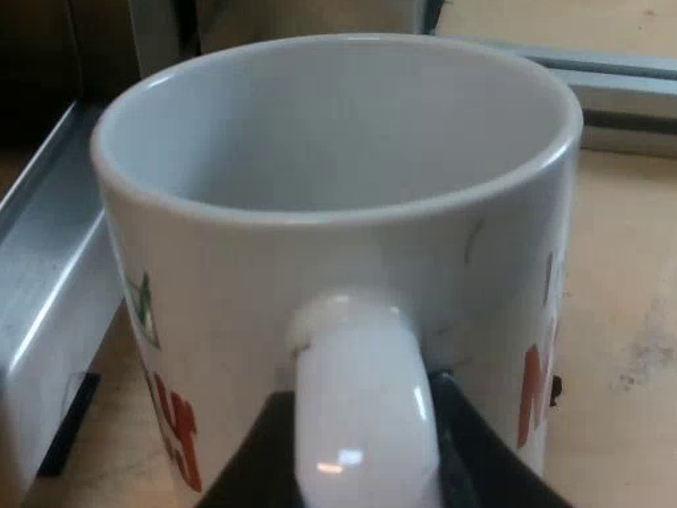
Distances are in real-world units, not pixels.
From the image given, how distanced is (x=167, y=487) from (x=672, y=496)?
0.460ft

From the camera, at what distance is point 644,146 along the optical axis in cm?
34.2

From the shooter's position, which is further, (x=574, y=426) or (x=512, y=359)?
(x=574, y=426)

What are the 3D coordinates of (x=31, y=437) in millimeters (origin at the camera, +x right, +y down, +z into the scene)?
(-75, 45, 199)

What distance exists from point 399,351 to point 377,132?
81 millimetres

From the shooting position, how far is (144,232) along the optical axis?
0.121 meters

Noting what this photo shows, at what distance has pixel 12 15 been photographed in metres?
0.249

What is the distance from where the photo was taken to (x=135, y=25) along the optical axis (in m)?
0.252

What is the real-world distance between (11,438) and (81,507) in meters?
0.039

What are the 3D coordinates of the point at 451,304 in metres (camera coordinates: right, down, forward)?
(0.017, 0.008, 0.120)

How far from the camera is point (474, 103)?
16.2 cm

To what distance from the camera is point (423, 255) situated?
11.3 centimetres

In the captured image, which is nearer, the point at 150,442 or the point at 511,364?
the point at 511,364

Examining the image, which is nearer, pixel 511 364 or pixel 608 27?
pixel 511 364

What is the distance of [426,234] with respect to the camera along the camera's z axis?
0.367 feet

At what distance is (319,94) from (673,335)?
0.539 ft

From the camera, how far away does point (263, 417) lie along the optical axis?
9.5 centimetres
